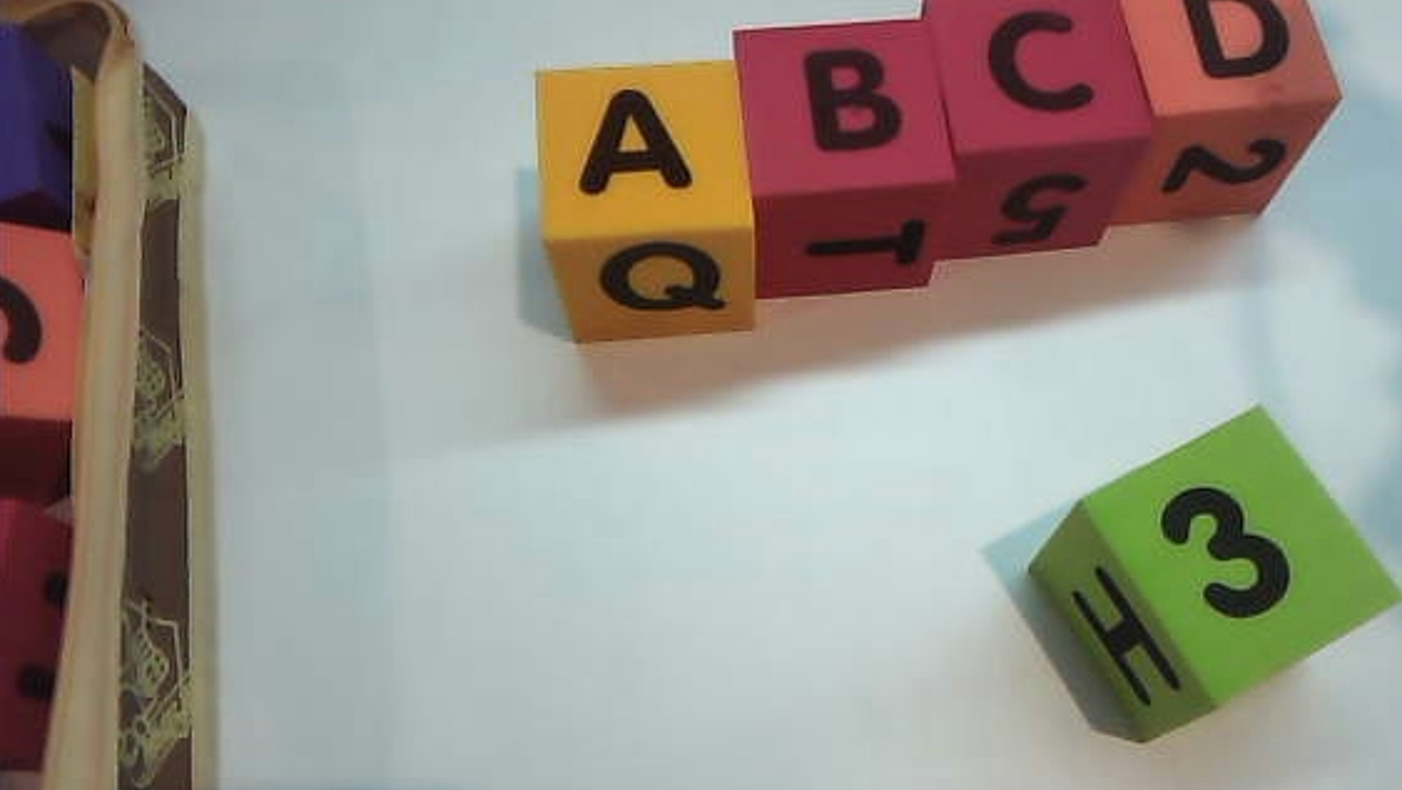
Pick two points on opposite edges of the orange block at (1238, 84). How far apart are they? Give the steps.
Physical size ≈ 4.9 cm
Edges: (1146, 86), (1335, 82)
Apparent size = √((1335 − 1146)² + (86 − 82)²) = 189 px
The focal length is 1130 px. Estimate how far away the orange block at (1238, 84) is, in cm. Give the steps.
Distance from the camera = focal length × physical size / apparent size = 1130 × 4.9 / 189 = 29.3 cm
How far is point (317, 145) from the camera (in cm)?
33.1
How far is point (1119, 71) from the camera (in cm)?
29.0
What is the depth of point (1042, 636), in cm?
28.5
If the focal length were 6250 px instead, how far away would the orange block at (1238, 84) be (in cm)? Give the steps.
Distance from the camera = focal length × physical size / apparent size = 6250 × 4.9 / 189 = 162.0 cm
